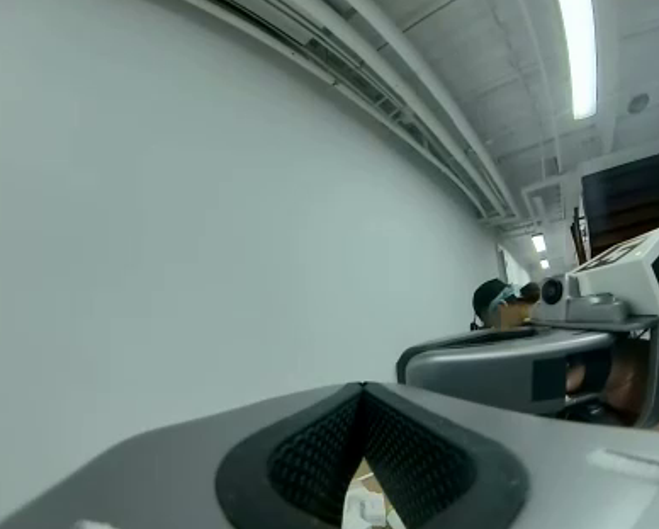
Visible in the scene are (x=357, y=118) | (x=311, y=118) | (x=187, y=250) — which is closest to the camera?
(x=187, y=250)

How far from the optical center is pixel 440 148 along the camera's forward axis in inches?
72.39

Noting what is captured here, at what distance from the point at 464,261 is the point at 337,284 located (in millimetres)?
1575

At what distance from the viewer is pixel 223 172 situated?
853mm

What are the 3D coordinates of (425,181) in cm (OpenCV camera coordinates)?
(75.8, -67.3, 189.9)

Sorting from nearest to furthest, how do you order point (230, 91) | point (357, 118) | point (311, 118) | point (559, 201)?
point (230, 91) < point (311, 118) < point (357, 118) < point (559, 201)

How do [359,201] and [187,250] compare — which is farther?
[359,201]

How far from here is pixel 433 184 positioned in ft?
6.59

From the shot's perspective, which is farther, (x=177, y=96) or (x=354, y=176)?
(x=354, y=176)

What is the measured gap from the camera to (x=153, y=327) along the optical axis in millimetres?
633

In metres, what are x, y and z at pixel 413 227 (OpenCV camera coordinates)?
(0.554, -0.250, 1.628)

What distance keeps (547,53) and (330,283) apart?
204.7 cm

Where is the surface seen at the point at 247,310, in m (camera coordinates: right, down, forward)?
(-0.270, 0.149, 0.826)

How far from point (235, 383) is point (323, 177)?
0.92 m

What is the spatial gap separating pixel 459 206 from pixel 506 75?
125.8 centimetres

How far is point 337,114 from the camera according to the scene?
1.34 m

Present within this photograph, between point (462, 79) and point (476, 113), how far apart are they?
0.37 meters

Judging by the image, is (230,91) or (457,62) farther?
(457,62)

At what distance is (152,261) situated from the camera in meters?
0.66

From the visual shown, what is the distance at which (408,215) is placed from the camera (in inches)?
63.49

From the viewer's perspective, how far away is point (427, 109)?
1.38 meters

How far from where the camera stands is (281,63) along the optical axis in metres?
1.12

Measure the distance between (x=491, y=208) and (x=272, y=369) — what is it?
9.748 feet
